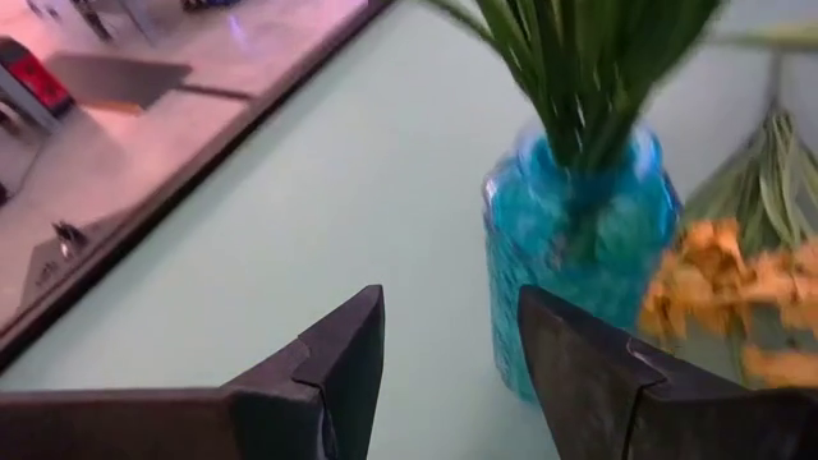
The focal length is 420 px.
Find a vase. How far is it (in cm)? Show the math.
Position in the image: (557, 211)
Edge pixels: (487, 263), (657, 263)
Size in pixels = 657 − 487 = 170 px
Real size ≈ 4.8 cm
Depth = focal length × real size / size in pixels = 420 × 4.8 / 170 = 11.9 cm
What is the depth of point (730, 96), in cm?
29.4
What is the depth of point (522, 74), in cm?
9.0
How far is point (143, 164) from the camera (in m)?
1.735
